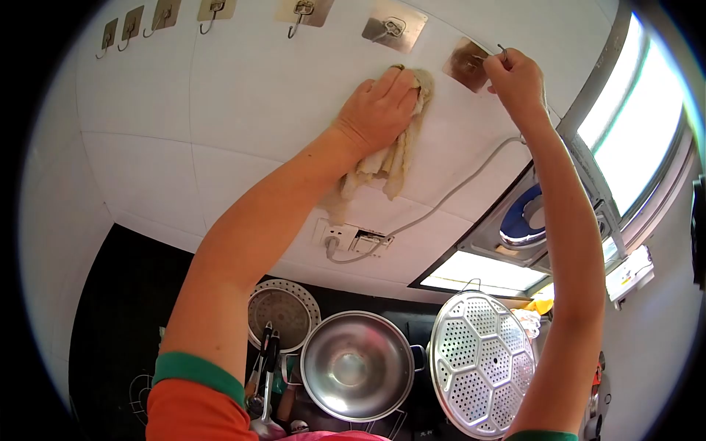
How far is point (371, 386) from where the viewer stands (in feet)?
1.696

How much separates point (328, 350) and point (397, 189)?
463 millimetres

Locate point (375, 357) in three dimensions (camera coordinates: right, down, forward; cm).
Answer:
(3.2, 35.6, 57.5)

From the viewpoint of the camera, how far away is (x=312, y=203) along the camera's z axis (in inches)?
9.47

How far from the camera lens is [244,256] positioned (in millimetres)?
174

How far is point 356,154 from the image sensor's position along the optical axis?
25.9cm

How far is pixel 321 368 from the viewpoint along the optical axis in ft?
1.675

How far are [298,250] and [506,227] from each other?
57.2cm

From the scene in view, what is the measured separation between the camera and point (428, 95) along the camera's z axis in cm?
24.5

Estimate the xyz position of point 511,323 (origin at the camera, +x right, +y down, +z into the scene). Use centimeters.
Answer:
(51.4, 32.0, 62.4)

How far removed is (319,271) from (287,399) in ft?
1.227

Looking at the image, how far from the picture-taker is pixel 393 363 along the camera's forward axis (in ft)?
1.834

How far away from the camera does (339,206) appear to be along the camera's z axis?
0.391 metres

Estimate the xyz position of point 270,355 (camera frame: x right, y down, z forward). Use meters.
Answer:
(-0.235, 0.309, 0.474)

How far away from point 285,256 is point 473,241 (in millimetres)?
508

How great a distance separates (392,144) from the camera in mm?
305
